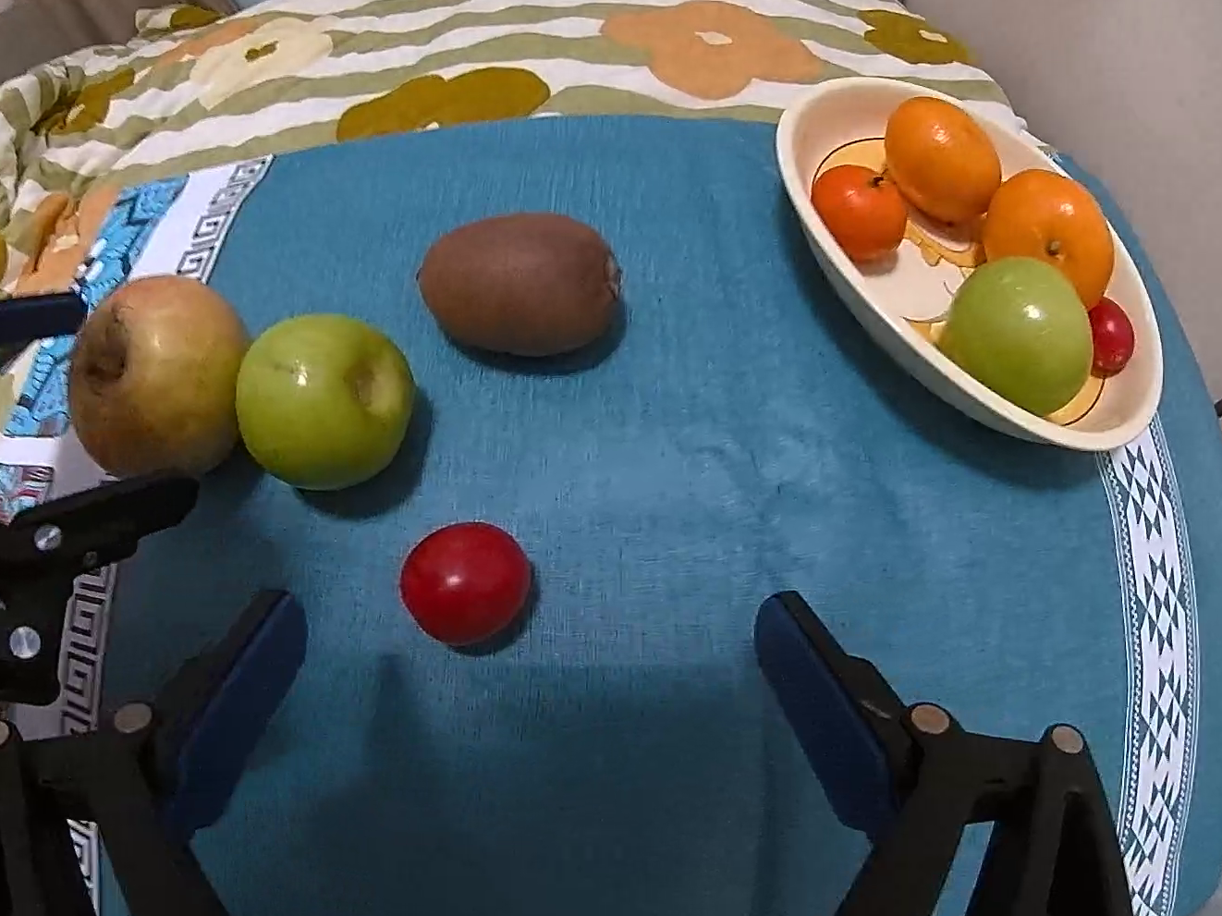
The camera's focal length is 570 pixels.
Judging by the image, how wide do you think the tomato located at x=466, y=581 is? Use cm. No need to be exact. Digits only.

3

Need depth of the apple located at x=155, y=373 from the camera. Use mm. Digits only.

139

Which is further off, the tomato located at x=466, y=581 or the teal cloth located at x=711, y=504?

teal cloth

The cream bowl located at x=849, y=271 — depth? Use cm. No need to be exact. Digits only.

15

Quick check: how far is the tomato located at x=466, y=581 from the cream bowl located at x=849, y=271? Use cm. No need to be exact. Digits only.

14

